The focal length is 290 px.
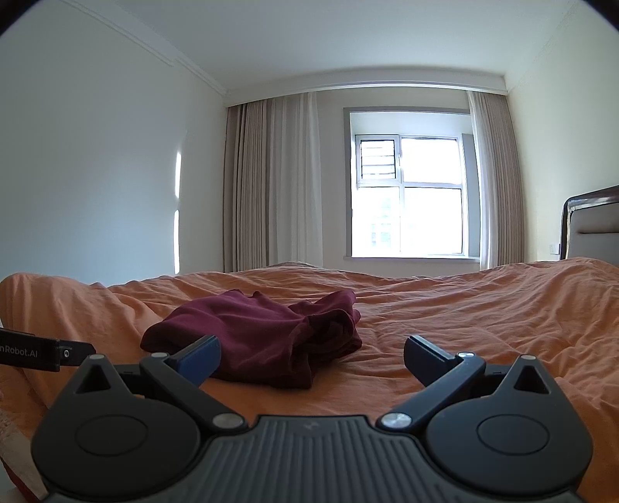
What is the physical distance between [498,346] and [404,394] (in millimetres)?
185

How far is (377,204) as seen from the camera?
342.1 centimetres

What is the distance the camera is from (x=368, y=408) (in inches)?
9.45

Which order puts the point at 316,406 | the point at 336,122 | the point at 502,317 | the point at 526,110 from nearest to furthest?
the point at 316,406, the point at 502,317, the point at 526,110, the point at 336,122

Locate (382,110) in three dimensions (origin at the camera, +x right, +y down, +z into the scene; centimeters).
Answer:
(78.5, -177.3, 279.2)

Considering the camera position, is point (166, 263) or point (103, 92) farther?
point (166, 263)

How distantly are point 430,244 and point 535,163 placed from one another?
1648 mm

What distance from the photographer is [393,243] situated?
11.039 ft

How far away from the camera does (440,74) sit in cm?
232.8

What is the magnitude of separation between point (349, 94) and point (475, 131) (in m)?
1.457

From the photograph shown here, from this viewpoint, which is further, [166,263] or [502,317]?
[166,263]

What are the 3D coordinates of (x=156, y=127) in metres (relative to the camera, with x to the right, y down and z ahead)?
(-1.307, -1.196, 1.945)

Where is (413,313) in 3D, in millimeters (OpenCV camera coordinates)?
(203, 89, 547)

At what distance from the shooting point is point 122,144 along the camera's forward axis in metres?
1.618

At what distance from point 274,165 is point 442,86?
2.081 meters

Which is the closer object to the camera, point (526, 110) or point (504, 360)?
point (504, 360)

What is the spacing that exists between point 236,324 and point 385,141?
145.40 inches

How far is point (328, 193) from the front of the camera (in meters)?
2.965

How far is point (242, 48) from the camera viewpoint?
6.981ft

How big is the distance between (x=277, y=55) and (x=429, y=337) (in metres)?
3.002

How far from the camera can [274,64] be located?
96.60 inches

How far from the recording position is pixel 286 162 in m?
2.966

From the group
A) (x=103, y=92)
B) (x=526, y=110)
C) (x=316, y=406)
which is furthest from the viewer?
(x=526, y=110)
